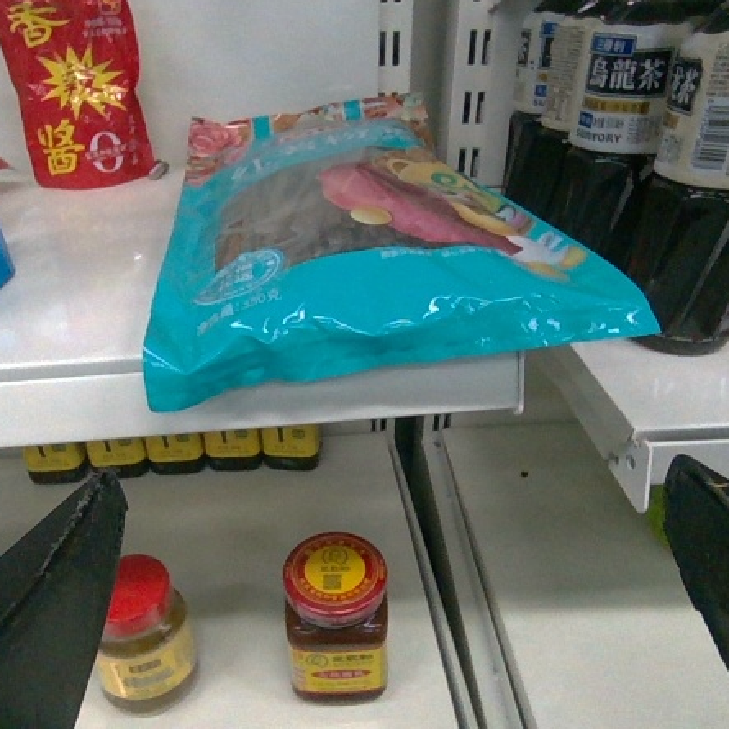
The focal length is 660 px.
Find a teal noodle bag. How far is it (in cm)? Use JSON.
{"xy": [333, 253], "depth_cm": 28.8}
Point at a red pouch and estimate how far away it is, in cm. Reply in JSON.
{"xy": [63, 23], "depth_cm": 48.0}
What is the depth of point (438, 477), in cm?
69.6
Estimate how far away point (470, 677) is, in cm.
51.0
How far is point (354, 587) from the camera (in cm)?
43.8
